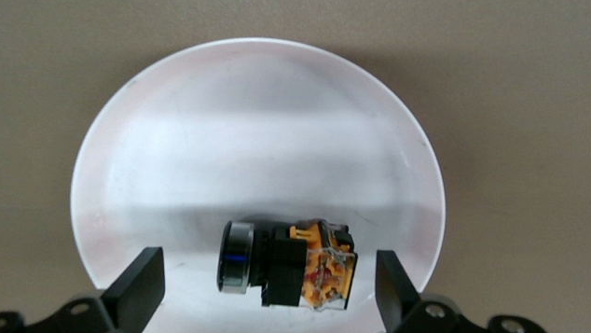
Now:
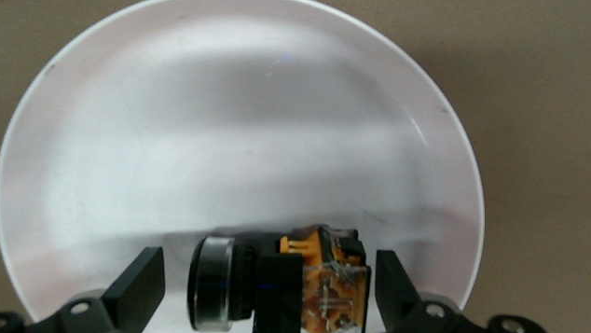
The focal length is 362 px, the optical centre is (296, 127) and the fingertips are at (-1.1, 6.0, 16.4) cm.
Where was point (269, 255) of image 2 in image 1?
[281, 238]
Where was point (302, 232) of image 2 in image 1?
[306, 224]
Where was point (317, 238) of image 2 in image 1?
[317, 229]
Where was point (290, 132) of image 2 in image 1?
[304, 145]
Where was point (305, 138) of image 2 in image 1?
[315, 150]
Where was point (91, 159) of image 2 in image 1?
[145, 151]
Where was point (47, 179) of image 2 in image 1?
[108, 164]
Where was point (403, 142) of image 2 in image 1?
[390, 161]
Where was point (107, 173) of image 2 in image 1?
[156, 163]
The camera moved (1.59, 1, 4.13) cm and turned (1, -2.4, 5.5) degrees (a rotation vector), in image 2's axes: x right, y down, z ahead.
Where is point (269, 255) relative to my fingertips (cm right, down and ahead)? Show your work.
Same point in image 1: (281, 238)
Lens distortion: small
Corrected for the turn = (281, 238) rotated by (-1, 2.4, -5.5) degrees = (307, 245)
Parallax in x = 307 − 269 = 38 px
Pixels from centre = 307 − 296 = 11 px
Depth = (focal length × move right − pixels from centre × move ahead) / parallax = (362 × 1.59 − 11 × 4.13) / 38 = (575.58 − 45.43) / 38 = 530.15 / 38 = 14.0 cm
Right of the camera = (x − centre x) × depth / focal length = (269 − 296) × 14.0 / 362 = -1.0 cm
Down from the camera = (y − centre y) × depth / focal length = (255 − 127) × 14.0 / 362 = 5.0 cm
Offset = (right, down, depth) − fingertips = (-1.0, 5.0, 14.0) − (-1.1, 6.0, 16.4) = (0.1, -1.0, -2.4) cm
If I closed now, would that point be between the fingertips? maybe
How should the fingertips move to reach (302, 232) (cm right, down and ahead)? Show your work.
Same point in image 1: (306, 224)
Lens distortion: small
Corrected for the turn = (306, 224) rotated by (-1, 2.4, -5.5) degrees = (331, 229)
Parallax in x = 331 − 302 = 29 px
Pixels from centre = 331 − 296 = 35 px
Depth = (focal length × move right − pixels from centre × move ahead) / parallax = (362 × 1.59 − 35 × 4.13) / 29 = (575.58 − 144.55) / 29 = 431.03 / 29 = 14.9 cm
Right of the camera = (x − centre x) × depth / focal length = (302 − 296) × 14.9 / 362 = 0.2 cm
Down from the camera = (y − centre y) × depth / focal length = (232 − 127) × 14.9 / 362 = 4.3 cm
Offset = (right, down, depth) − fingertips = (0.2, 4.3, 14.9) − (-1.1, 6.0, 16.4) = (1.3, -1.7, -1.5) cm
If I closed now, would that point be between the fingertips? maybe
